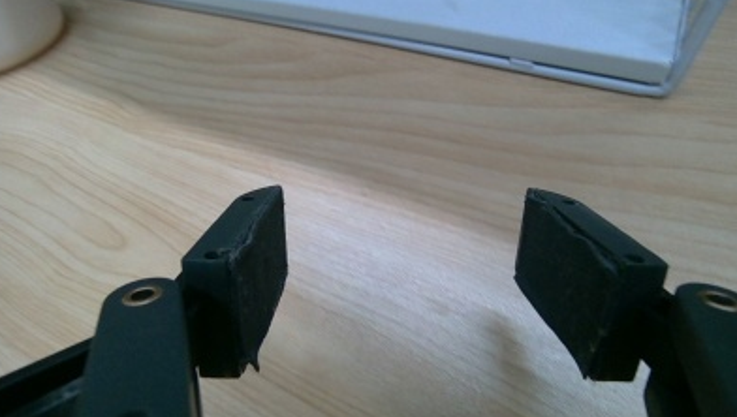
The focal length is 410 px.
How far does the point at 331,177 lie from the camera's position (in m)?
0.16

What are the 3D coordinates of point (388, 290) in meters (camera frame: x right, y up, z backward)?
(0.006, -0.026, -0.129)

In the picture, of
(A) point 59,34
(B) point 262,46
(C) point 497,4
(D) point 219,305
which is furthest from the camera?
(A) point 59,34

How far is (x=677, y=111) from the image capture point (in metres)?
0.16

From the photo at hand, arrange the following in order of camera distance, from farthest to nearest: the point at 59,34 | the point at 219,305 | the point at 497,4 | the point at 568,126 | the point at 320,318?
1. the point at 59,34
2. the point at 497,4
3. the point at 568,126
4. the point at 320,318
5. the point at 219,305

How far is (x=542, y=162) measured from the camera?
152mm

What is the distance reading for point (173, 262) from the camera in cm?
14.5

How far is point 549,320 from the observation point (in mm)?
88

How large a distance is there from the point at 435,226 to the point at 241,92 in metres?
0.12

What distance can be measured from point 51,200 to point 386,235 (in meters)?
0.14

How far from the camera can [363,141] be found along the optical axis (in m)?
0.17

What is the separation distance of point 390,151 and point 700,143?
0.12 metres

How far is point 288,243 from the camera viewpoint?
144mm

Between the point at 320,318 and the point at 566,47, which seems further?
the point at 566,47

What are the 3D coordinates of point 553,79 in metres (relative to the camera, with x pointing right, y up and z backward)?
(0.082, 0.057, -0.179)

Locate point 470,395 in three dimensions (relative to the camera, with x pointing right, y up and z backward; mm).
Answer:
(27, -49, -108)

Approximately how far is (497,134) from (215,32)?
17.9cm

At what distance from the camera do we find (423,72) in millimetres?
194

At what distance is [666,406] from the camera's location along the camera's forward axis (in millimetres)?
65

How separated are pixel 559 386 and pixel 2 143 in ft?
0.85

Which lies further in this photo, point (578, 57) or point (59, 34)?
point (59, 34)

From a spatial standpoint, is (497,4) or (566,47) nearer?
(566,47)

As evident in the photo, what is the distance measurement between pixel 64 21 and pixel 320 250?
0.27m
